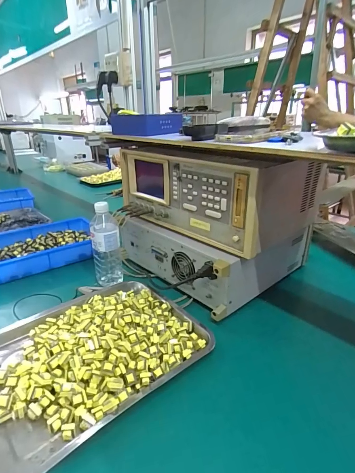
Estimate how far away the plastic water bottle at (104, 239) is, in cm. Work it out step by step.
Edge pixels: (101, 201), (111, 285)
True size ≈ 21.1 cm
Apparent size = √((111 − 101)² + (285 − 201)²) = 85 px
Focal length ≈ 290 px
Distance = focal length × true size ÷ apparent size = 290 × 21.1 ÷ 85 = 72.0 cm
